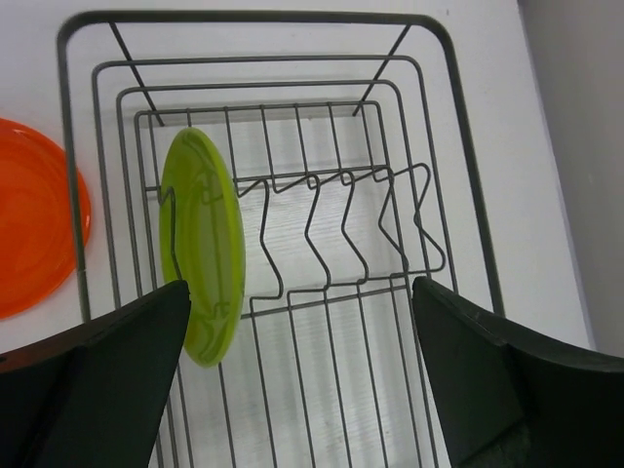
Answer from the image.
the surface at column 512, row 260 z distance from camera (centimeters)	40
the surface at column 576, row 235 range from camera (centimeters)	43
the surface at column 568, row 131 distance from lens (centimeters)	45
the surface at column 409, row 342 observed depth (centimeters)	36
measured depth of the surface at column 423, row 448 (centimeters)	35
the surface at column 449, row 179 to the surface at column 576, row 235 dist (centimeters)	18
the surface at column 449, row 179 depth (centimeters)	39
